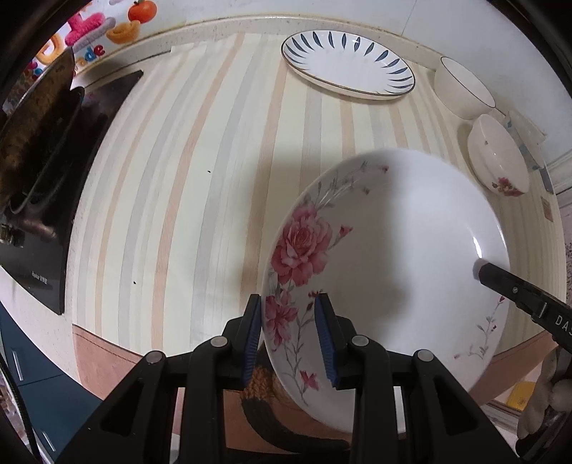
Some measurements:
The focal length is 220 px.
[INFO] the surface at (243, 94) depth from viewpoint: 21.0 centimetres.
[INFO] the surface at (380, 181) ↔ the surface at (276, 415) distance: 20.6 centimetres.
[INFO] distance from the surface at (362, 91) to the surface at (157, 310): 30.8 centimetres.
